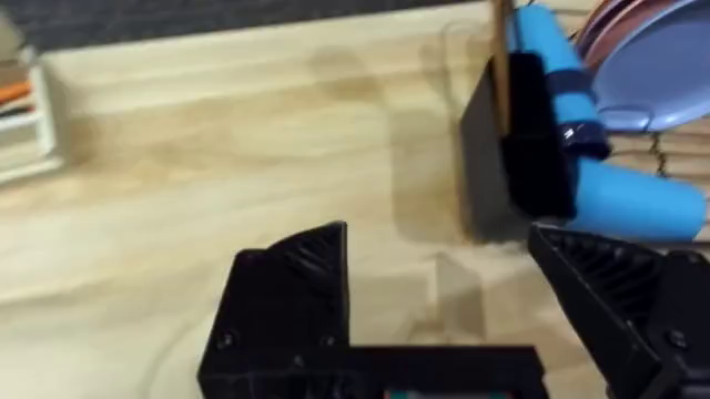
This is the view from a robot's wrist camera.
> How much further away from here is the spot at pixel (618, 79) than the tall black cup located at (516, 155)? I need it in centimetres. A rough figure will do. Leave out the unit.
7
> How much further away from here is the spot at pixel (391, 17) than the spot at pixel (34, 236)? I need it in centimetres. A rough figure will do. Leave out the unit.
13
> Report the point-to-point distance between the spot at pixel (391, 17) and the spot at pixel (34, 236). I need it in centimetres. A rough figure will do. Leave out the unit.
47
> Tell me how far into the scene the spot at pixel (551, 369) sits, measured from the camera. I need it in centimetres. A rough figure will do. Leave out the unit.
40
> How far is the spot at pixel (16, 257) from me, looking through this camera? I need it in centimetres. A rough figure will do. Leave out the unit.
39
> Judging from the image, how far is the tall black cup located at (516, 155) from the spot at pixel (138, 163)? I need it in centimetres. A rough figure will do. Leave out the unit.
38
